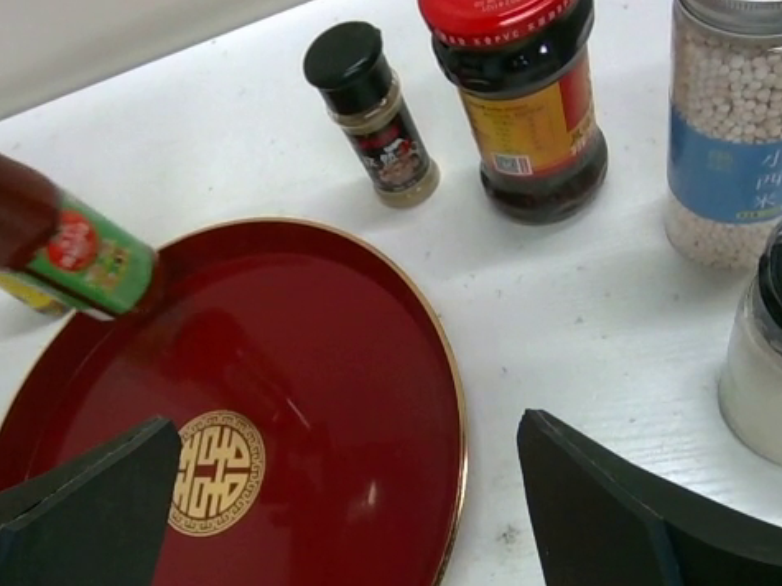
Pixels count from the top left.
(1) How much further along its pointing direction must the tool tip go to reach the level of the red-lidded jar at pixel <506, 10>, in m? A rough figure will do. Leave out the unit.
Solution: 0.16
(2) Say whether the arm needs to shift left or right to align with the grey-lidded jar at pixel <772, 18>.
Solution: right
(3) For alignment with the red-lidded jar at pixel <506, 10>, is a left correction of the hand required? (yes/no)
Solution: no
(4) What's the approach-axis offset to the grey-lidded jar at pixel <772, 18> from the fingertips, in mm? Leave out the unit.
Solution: 109
